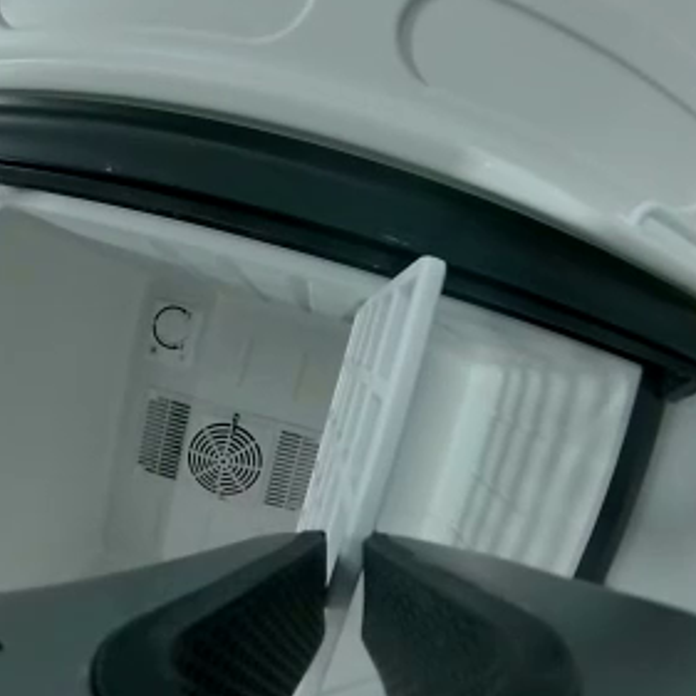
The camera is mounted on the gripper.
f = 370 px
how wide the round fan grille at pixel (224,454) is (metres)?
The round fan grille at pixel (224,454): about 0.083 metres.
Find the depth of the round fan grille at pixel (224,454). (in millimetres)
About 396 millimetres.
